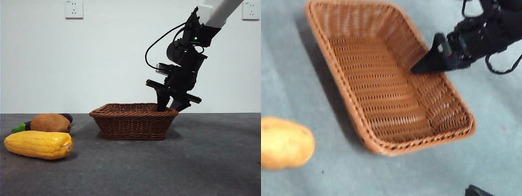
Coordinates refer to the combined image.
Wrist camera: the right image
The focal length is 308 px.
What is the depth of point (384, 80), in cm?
53.7
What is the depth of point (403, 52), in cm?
56.2
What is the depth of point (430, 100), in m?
0.52
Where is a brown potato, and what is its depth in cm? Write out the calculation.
Location: (274, 143)
Endpoints: (273, 116), (273, 169)
Size in the image = 169 - 116 = 53 px
Physical size ≈ 6.1 cm
Distance = focal length · physical size / size in the image = 308 · 6.1 / 53 = 35.4 cm
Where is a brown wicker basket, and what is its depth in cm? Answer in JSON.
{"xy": [422, 141], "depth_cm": 40.8}
